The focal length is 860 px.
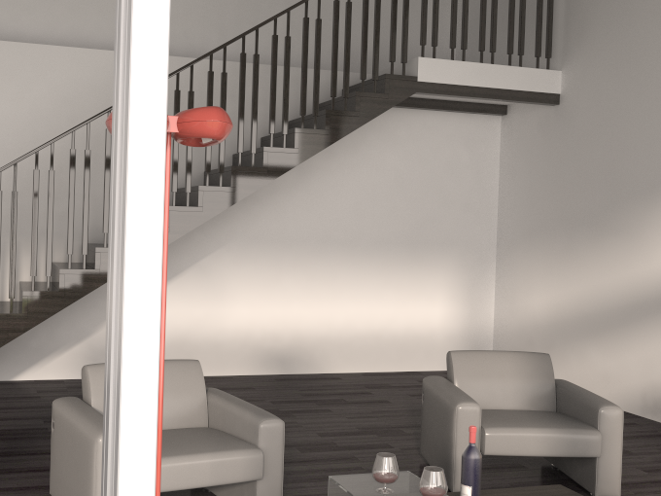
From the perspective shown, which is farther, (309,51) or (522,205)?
(309,51)

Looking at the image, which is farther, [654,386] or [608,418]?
[654,386]

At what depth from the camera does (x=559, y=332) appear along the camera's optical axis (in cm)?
825

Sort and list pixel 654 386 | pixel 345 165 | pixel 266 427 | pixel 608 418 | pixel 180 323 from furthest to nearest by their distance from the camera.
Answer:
1. pixel 345 165
2. pixel 180 323
3. pixel 654 386
4. pixel 608 418
5. pixel 266 427

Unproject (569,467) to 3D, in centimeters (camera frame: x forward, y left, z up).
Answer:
(523, -141, -130)

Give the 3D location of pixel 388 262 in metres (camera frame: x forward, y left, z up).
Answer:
(8.81, -0.58, -0.14)

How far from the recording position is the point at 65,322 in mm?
7653

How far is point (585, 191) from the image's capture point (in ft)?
26.0

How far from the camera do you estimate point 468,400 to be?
15.8 feet

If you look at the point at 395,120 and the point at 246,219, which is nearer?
the point at 246,219

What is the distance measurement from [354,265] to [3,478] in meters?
4.61

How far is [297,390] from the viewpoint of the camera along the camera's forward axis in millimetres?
7661

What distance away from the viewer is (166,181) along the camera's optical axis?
2416mm

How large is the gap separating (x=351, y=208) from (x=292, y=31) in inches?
86.8

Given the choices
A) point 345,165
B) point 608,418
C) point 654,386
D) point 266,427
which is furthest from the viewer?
point 345,165

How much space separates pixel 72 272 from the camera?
6697 millimetres

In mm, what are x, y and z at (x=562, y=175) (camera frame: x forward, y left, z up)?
(8255, -2168, 681)

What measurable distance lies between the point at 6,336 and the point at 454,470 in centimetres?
368

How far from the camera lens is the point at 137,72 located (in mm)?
1200

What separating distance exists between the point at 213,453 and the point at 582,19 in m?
5.82

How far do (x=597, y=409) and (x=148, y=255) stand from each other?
414cm

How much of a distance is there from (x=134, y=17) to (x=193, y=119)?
44.0 inches

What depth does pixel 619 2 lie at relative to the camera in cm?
757
